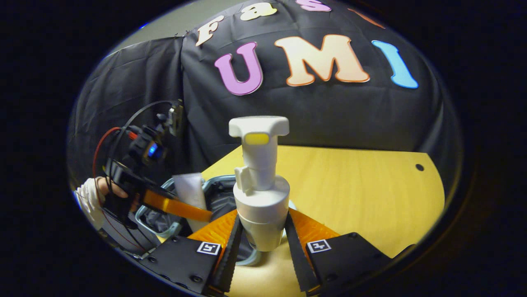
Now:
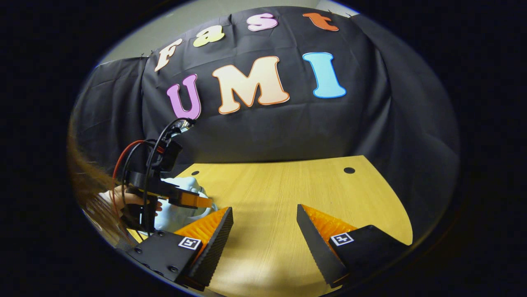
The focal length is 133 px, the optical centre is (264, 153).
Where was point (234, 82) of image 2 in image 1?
[304, 53]
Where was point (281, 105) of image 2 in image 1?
[360, 85]
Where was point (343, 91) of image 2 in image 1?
[416, 84]
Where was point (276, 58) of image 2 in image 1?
[346, 38]
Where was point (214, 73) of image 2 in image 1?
[277, 43]
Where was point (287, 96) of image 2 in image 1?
[367, 77]
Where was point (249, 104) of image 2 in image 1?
[326, 78]
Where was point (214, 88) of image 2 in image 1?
[279, 58]
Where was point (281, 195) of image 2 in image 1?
[365, 190]
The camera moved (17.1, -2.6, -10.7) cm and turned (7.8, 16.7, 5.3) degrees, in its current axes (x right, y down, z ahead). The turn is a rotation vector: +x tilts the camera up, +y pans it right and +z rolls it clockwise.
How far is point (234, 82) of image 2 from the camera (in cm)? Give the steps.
In image 1: (304, 53)
Lens distortion: too large to triangulate
Estimated depth ≈ 64.3 cm
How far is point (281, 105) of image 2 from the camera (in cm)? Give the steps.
In image 1: (360, 85)
Lens distortion: too large to triangulate
Estimated depth ≈ 64.4 cm
